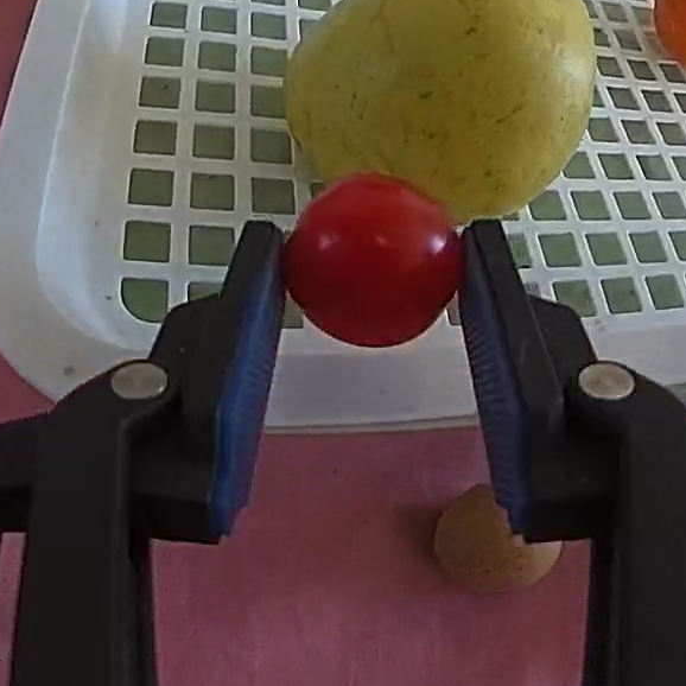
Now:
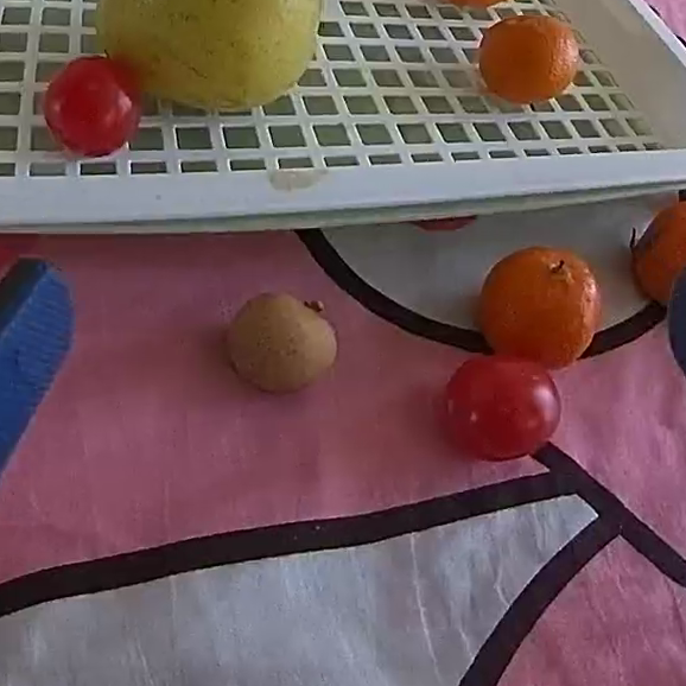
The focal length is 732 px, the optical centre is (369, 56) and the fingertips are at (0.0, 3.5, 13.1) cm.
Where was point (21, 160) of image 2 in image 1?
[177, 278]
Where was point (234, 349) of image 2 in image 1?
[440, 545]
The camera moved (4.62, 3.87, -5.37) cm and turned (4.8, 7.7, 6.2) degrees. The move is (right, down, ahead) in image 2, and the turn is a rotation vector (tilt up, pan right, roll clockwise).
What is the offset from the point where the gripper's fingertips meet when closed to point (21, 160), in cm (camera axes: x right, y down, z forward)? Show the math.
Match in image 1: (177, 278)
Lens distortion: significant, but it mostly cancels in the depth
Corrected for the turn = (177, 278) rotated by (-4.8, -7.7, -6.2) degrees = (91, 385)
Disparity in y = 385 - 160 = 225 px
Pixels from centre = 385 - 56 = 329 px
Depth = (focal length * move down - pixels from centre * move ahead) / disparity = (732 * 3.87 - 329 * (-5.37)) / 225 = (2832.84 - (-1766.73)) / 225 = 4599.57 / 225 = 20.4 cm
Right of the camera ≈ -10.6 cm
Down from the camera ≈ 3.2 cm
From the fingertips = (right, down, depth) - fingertips = (-10.6, 3.2, 20.4) - (0.0, 3.5, 13.1) = (-10.6, -0.3, 7.3) cm
Is that point where the fingertips would close? no
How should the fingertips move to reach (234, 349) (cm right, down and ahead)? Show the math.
Match in image 1: (440, 545)
Lens distortion: too large to triangulate
Depth by eye ≈ 17.5 cm
Right of the camera ≈ -3.5 cm
Down from the camera ≈ 7.5 cm
From the fingertips = (right, down, depth) - fingertips = (-3.5, 7.5, 17.5) - (0.0, 3.5, 13.1) = (-3.5, 4.0, 4.4) cm
Is that point where the fingertips would close? no
